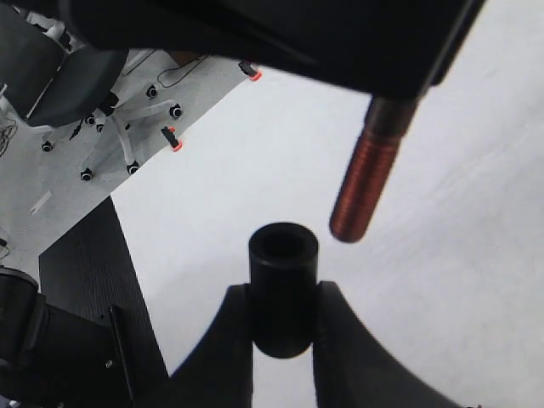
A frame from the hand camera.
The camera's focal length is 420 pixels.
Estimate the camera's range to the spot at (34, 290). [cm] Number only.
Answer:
43.1
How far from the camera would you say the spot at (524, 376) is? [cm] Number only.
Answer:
29.2
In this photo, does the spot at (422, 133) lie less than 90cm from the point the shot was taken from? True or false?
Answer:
True
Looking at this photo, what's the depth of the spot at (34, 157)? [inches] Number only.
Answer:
116.9
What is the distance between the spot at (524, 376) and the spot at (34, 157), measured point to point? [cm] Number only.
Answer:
328.8
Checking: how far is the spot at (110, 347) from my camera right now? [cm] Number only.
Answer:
48.2
